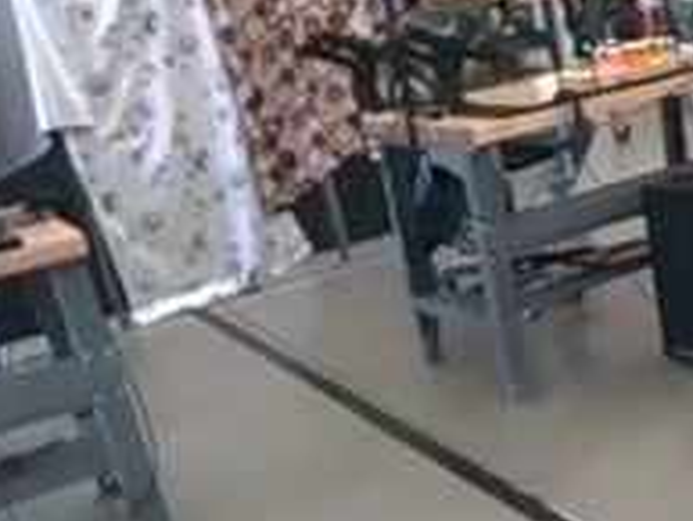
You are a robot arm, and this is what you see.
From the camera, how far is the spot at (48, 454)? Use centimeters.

Approximately 316.1 centimeters

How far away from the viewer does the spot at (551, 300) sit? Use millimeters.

Approximately 3869 millimeters

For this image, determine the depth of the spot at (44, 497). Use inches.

Approximately 137.8 inches

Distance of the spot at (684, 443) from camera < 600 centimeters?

Yes

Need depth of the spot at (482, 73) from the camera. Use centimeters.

Approximately 376.0 centimeters

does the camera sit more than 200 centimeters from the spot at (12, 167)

Yes

